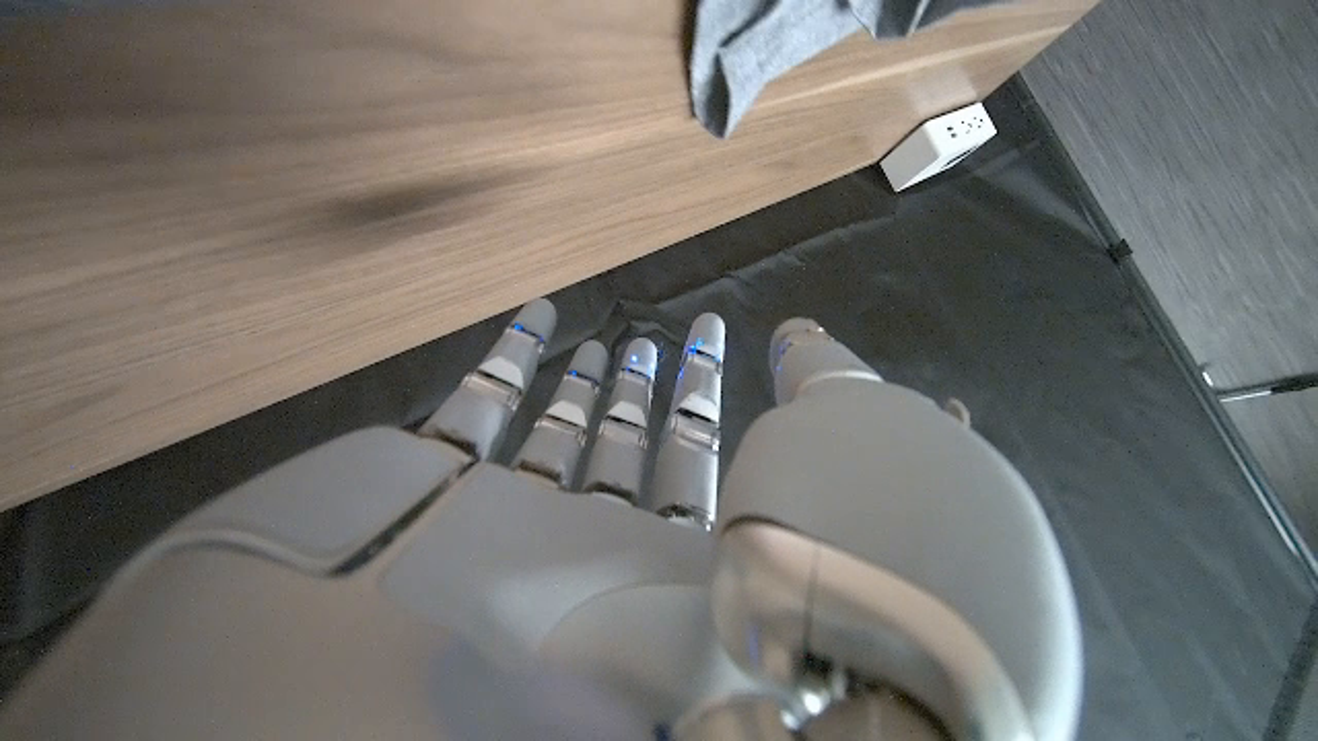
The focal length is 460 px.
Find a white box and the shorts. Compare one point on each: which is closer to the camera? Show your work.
White box: pixel (942, 140), depth ≈ 53.9 cm
Shorts: pixel (793, 42), depth ≈ 22.6 cm
Compare the depths: 22.6 < 53.9
Closer to the camera: shorts
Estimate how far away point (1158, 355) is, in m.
0.682
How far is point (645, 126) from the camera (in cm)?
24.4
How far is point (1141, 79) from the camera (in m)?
1.249
